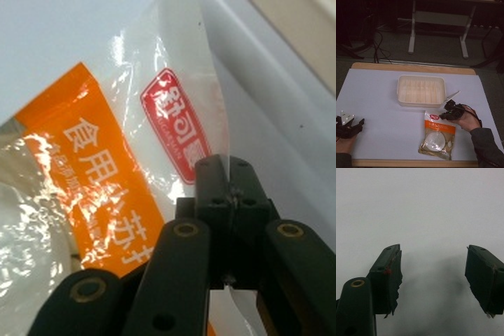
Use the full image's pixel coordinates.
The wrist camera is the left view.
Question: Checking: how far is the surface at 266,161 from the surface at 332,133?
1: 7.5 cm 2: 3.5 cm
Answer: 2

Question: Estimate the camera's range to the surface at 78,46.
1: 12.5 cm 2: 25.3 cm 3: 17.8 cm
Answer: 3

Question: How far does the surface at 220,178 lie from the point of view of this shot?
1: 1.2 cm 2: 4.7 cm 3: 2.3 cm 4: 9.4 cm
Answer: 4

Question: How much further from the camera does the surface at 0,287 appear to be than the surface at 321,48?
1: 4.4 cm 2: 1.4 cm 3: 3.0 cm 4: 2.0 cm
Answer: 1

